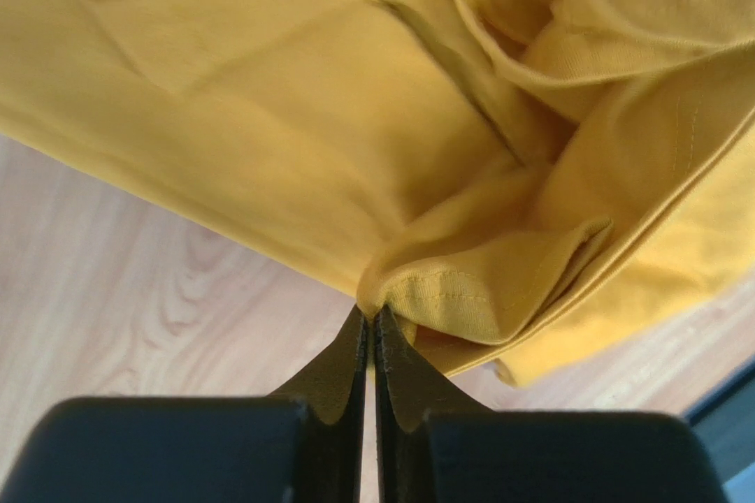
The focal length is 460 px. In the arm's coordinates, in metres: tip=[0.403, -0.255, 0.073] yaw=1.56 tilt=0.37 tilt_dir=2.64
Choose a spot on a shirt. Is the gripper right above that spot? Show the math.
Shirt: at (468, 293)
Spot straight below the gripper: (350, 234)
Error right in the image: about 0.028 m
Error up in the image: about 0.013 m, after correcting for the viewing angle (in raw pixels, the point is below the landing spot)
Image right, in the arm's axes = (cos(yaw), sin(yaw)) = (cos(1.56), sin(1.56)) = (0.011, 1.000)
Image up, in the arm's axes = (-sin(yaw), cos(yaw)) = (-1.000, 0.011)
Move = error right * image right + error up * image up = 0.028 * (0.011, 1.000) + 0.013 * (-1.000, 0.011) = (-0.013, 0.028) m
New position = tip + move = (0.403, -0.255) + (-0.013, 0.028) = (0.390, -0.227) m
Length of the move = sqrt((-0.013)^2 + 0.028^2) = 0.031 m
Lined up (within 0.02 m)? 0.031 >= 0.02, so no
